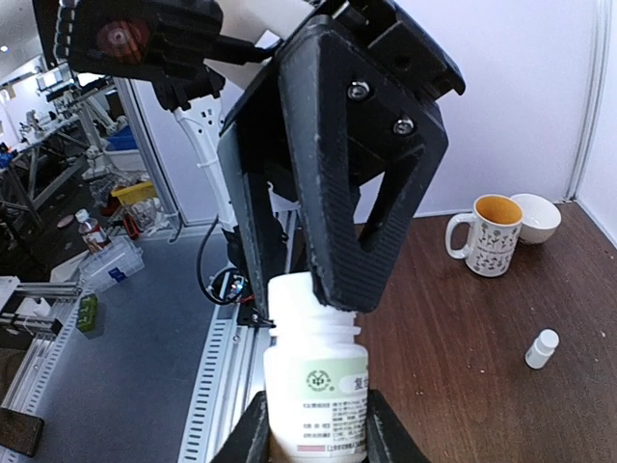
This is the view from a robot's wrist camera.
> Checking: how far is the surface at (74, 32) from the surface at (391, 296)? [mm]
They're about 527 mm apart.
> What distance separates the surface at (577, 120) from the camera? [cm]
57.0 cm or so.
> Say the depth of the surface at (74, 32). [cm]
Looks like 6.9 cm.
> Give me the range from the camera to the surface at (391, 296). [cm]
Depth: 52.4 cm.
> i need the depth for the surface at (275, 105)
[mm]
It's about 117 mm away.
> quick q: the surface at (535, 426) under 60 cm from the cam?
Yes
